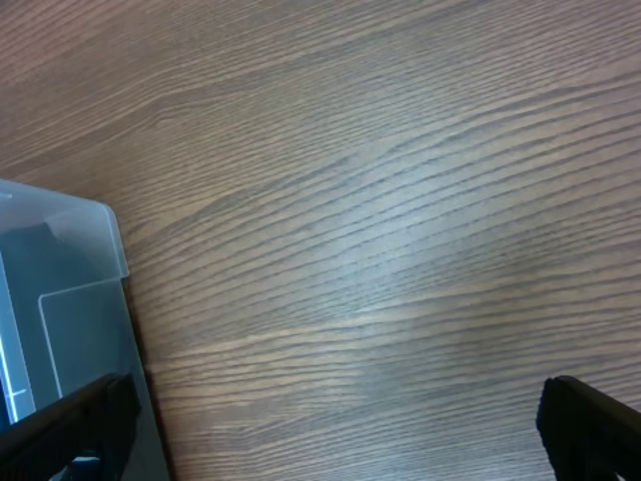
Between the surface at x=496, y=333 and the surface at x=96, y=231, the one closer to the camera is the surface at x=496, y=333.
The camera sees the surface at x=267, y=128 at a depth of 36.1 centimetres.
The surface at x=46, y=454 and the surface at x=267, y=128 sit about 31.8 centimetres from each other.
